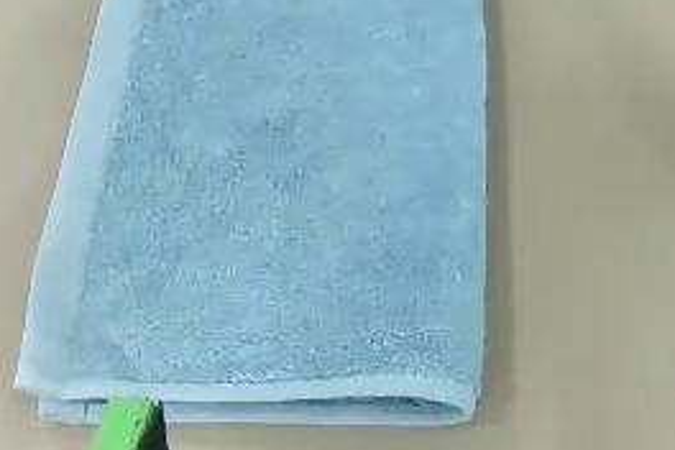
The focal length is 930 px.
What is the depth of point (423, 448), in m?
0.317
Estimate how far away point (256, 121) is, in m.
0.391
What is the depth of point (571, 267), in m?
0.356
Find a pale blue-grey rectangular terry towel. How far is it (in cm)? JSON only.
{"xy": [262, 251], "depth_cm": 35.8}
